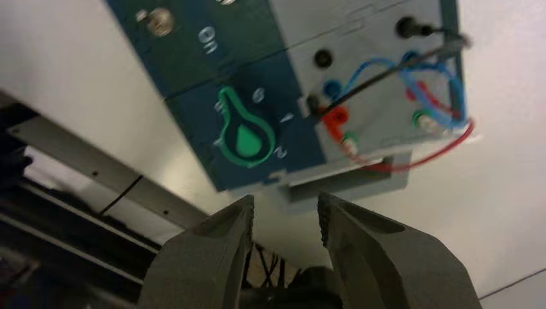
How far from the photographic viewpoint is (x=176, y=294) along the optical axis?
0.068 m

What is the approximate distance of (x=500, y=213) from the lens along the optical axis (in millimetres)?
343

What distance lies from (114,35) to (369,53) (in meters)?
0.258

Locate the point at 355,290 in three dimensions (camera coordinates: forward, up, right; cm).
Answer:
(10.4, -5.2, 3.2)

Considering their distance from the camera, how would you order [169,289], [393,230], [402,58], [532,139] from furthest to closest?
1. [532,139]
2. [402,58]
3. [393,230]
4. [169,289]

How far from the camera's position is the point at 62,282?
1.173ft

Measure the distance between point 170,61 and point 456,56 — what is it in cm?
20.2

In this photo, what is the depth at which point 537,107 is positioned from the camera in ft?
0.905

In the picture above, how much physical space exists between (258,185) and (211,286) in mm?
186

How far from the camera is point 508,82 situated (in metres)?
0.267

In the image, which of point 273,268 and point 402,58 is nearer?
point 402,58

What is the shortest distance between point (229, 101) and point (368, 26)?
106mm

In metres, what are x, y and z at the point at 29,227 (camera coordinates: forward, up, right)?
(0.360, -0.099, -0.320)

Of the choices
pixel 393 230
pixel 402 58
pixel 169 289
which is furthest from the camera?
pixel 402 58

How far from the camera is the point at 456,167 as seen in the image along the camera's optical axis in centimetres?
31.8

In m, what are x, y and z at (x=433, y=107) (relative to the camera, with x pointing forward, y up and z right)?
(0.199, 0.033, 0.118)

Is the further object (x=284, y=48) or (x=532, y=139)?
(x=532, y=139)

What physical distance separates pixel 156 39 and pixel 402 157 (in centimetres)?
21.8

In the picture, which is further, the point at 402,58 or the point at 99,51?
the point at 99,51

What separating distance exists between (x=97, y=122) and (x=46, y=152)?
22.3cm

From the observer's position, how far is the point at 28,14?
0.285m

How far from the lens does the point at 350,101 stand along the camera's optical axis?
205 mm

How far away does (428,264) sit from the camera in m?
0.072
